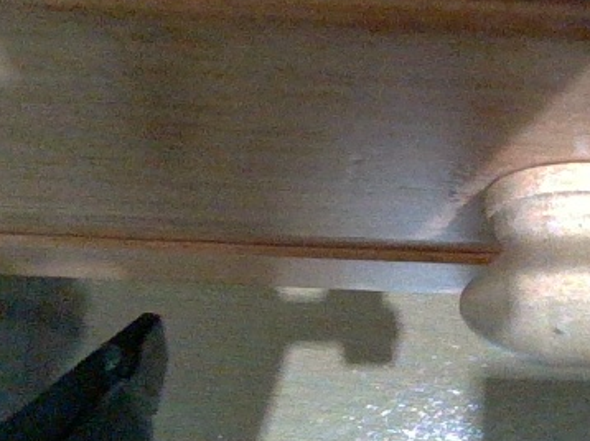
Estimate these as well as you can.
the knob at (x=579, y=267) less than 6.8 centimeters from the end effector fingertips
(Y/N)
Y
